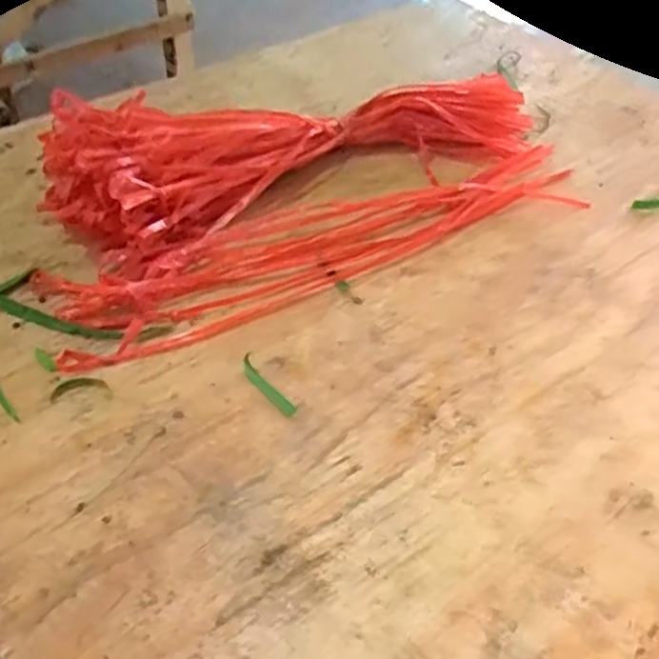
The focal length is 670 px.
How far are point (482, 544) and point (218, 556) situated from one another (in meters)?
0.12

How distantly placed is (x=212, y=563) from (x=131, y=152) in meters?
0.24

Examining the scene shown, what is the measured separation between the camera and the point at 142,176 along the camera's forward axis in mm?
393

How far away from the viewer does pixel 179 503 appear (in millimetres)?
307

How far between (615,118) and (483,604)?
1.410 ft

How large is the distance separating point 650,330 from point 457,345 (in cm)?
11.6

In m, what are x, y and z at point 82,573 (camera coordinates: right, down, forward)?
(-0.105, 0.104, 0.285)

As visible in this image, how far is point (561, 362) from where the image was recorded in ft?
1.22

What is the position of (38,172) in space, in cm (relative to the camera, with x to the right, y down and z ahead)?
(-20.7, -11.2, 47.8)

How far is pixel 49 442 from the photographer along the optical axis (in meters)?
0.32

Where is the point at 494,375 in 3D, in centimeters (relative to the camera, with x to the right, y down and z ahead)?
(9.0, 2.5, 36.5)

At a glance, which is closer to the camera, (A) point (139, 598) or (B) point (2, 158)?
(A) point (139, 598)

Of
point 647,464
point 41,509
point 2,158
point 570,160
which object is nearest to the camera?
point 41,509

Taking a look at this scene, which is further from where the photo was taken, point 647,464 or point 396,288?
point 396,288

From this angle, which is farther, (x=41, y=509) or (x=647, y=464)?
(x=647, y=464)

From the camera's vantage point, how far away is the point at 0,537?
0.29 metres

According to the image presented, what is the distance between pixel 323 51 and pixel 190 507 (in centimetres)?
44.3

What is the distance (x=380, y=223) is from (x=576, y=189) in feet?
0.49

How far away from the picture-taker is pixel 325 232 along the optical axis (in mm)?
429

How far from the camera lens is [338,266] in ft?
1.35

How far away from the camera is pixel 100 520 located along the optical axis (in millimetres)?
300

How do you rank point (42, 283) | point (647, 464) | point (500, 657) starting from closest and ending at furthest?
point (500, 657)
point (647, 464)
point (42, 283)

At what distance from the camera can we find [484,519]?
1.011ft
